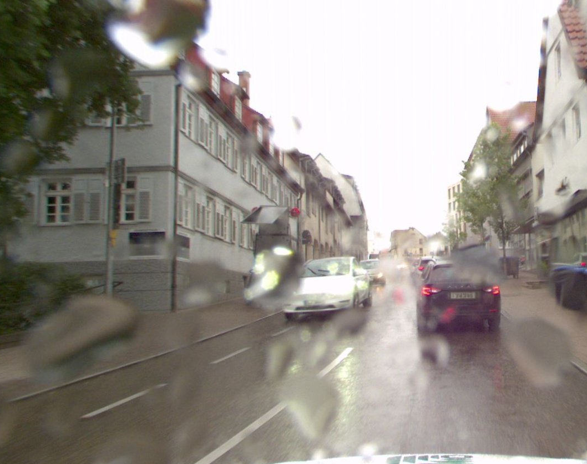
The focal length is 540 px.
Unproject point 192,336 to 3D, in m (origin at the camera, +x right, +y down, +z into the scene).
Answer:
(-2.02, 2.23, 12.39)

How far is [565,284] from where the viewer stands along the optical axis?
13.6 meters

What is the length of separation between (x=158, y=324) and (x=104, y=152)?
6223mm

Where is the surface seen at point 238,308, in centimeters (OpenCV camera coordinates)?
(-154, 241, 1791)

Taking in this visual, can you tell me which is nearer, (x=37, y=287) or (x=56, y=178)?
(x=37, y=287)

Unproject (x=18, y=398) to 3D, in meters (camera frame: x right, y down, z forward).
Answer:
(-3.24, 2.04, 7.57)

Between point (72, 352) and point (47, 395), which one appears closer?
point (47, 395)

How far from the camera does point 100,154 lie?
17847 millimetres

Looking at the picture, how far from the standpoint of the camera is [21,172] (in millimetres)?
13473

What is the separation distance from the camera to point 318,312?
1420 cm

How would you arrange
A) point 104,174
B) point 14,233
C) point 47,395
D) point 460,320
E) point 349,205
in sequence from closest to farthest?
point 47,395 < point 460,320 < point 14,233 < point 104,174 < point 349,205

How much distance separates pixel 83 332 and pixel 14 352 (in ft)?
5.52

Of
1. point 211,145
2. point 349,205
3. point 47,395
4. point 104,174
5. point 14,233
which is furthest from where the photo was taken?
point 349,205

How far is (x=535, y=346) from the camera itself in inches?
323

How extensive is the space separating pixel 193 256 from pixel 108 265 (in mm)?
2567

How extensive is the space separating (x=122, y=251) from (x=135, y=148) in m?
3.01

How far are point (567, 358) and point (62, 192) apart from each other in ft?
50.8

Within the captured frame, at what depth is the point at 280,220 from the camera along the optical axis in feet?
66.6

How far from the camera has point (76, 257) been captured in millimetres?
17684

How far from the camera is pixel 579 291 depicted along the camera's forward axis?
12.5 m

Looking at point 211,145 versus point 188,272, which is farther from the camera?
point 211,145

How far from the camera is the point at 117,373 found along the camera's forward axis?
354 inches

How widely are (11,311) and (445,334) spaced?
30.3 feet
